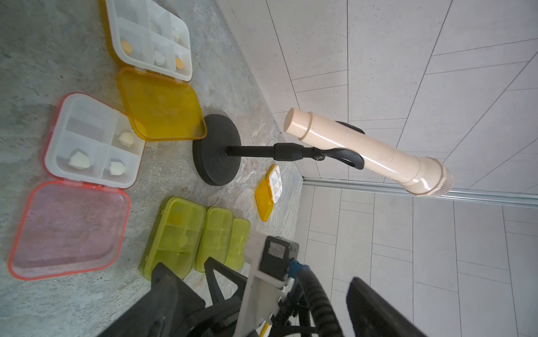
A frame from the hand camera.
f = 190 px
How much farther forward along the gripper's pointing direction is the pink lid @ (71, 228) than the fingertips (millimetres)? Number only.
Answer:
63
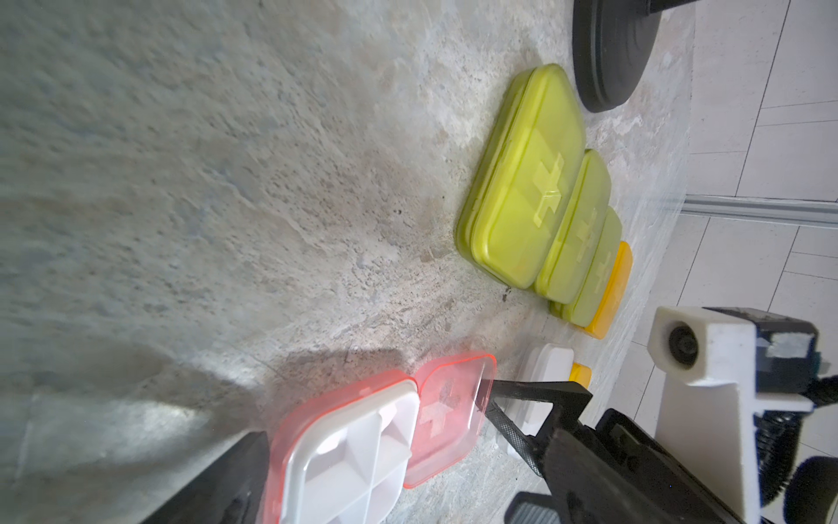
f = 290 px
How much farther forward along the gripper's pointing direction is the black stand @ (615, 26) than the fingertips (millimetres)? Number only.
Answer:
152
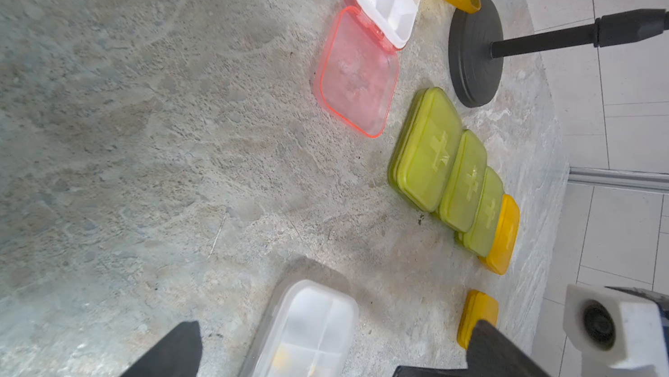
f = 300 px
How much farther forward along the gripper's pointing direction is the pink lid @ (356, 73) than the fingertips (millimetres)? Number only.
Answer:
162
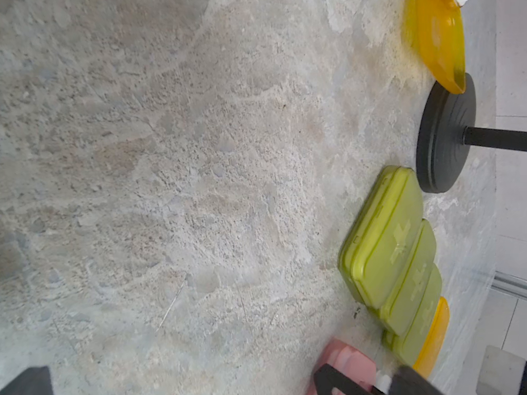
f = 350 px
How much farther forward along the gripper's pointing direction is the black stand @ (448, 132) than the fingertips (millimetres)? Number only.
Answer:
241
